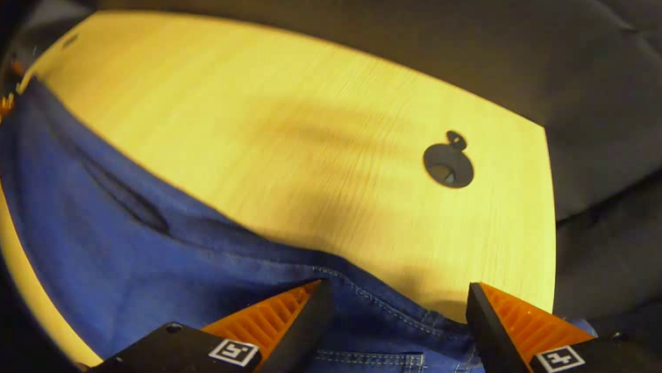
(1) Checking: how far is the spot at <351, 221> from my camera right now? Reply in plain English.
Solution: The spot at <351, 221> is at a depth of 0.201 metres.
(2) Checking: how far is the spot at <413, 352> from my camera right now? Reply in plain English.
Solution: The spot at <413, 352> is at a depth of 0.147 metres.
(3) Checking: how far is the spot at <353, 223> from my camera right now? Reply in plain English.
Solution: The spot at <353, 223> is at a depth of 0.200 metres.
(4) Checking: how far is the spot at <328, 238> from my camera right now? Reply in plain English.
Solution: The spot at <328, 238> is at a depth of 0.191 metres.
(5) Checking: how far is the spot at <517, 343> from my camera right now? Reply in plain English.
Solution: The spot at <517, 343> is at a depth of 0.069 metres.
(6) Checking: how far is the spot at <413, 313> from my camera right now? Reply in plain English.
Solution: The spot at <413, 313> is at a depth of 0.159 metres.
